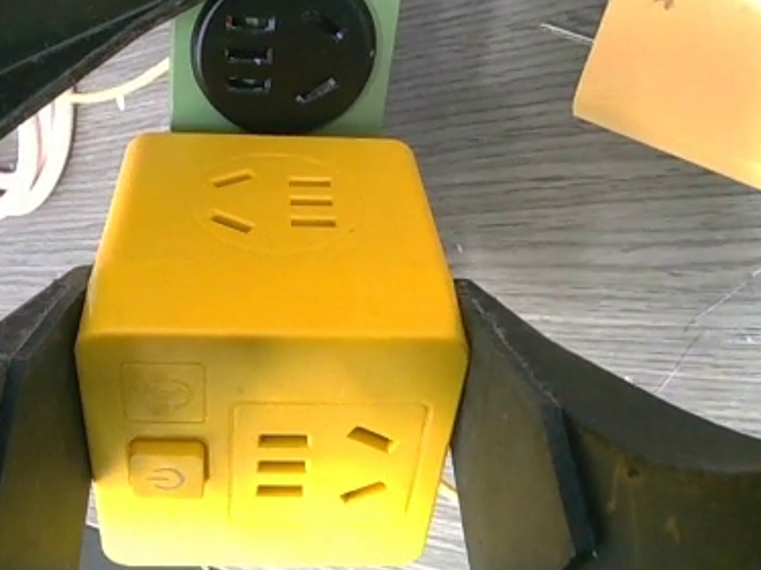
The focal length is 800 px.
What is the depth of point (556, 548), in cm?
8.0
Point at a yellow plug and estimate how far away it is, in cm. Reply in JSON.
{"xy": [271, 351], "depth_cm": 11.3}
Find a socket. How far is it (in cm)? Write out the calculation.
Pixel: (283, 43)
Edge pixels: (207, 99), (364, 5)
Size in the image = √((364 − 207)² + (99 − 5)²) = 183 px
Real size ≈ 3.6 cm
Depth = focal length × real size ÷ size in the image = 800 × 3.6 ÷ 183 = 15.7 cm
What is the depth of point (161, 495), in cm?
12.5
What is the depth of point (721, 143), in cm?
14.4
